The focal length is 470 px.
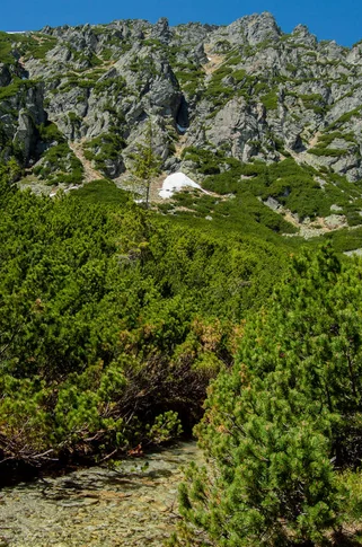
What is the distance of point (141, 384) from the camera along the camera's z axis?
11.6m

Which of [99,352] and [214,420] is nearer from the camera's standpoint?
[214,420]

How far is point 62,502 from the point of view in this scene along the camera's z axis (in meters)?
7.84

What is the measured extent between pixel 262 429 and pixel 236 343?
31.7ft

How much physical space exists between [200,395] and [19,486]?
6985 mm

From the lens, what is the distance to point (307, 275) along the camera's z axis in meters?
9.01

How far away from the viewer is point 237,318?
55.2 feet

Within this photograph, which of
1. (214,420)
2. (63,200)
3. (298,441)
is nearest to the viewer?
(298,441)

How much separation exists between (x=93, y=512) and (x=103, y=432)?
2.37 m

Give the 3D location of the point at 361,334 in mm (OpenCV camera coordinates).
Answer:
(2414, 816, 6427)

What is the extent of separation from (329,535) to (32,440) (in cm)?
540

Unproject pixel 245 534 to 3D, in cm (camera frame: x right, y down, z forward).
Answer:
(66, 266, 486)

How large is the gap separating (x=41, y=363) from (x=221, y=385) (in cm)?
394

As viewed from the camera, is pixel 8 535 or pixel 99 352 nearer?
pixel 8 535

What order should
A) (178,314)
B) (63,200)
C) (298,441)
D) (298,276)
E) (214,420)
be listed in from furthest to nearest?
(63,200) > (178,314) > (298,276) > (214,420) > (298,441)

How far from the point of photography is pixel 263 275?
24406 mm

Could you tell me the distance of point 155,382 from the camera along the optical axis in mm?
12287

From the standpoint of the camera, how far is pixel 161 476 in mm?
9769

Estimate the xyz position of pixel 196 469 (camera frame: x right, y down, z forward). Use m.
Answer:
(0.19, 2.42, 5.87)

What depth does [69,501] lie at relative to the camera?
312 inches

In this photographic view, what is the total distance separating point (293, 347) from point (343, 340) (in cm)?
104

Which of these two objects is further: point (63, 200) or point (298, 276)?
point (63, 200)

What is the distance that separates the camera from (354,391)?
652 cm
